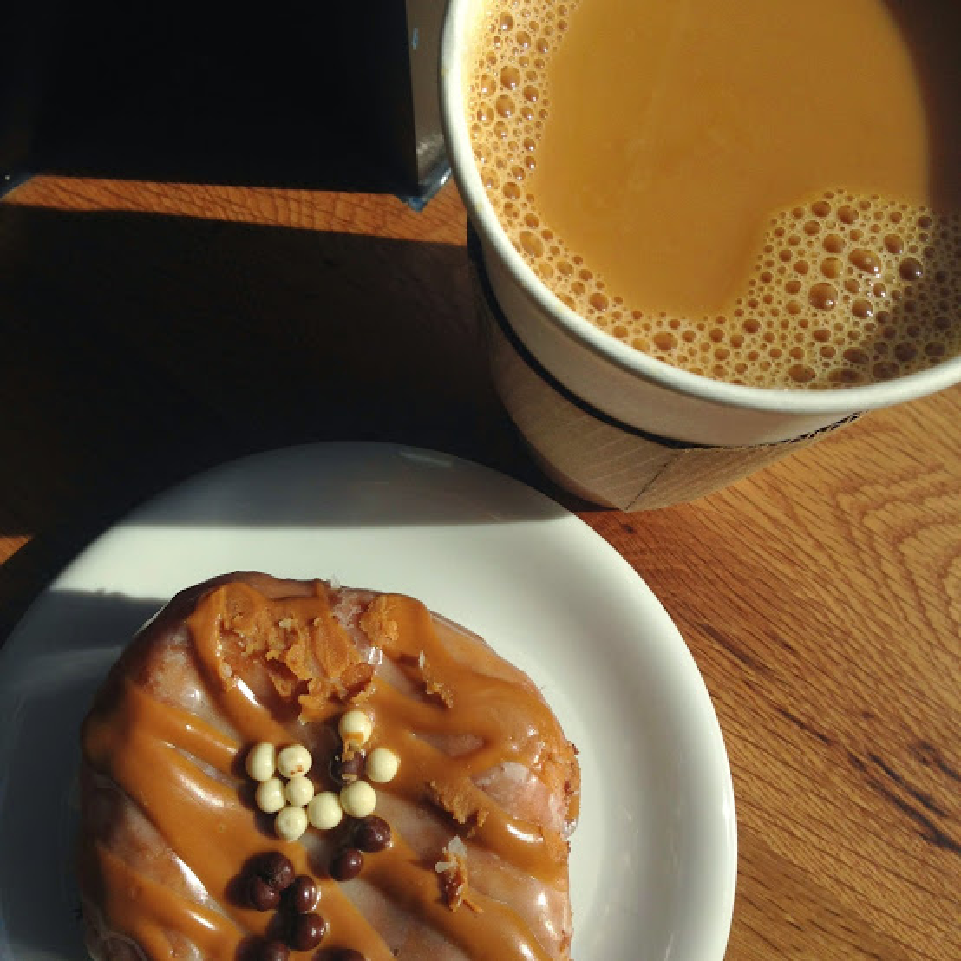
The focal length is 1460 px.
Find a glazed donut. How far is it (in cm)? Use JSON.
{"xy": [321, 784], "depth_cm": 27.1}
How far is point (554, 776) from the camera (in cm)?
27.2
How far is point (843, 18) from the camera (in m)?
0.263
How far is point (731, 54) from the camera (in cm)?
25.8
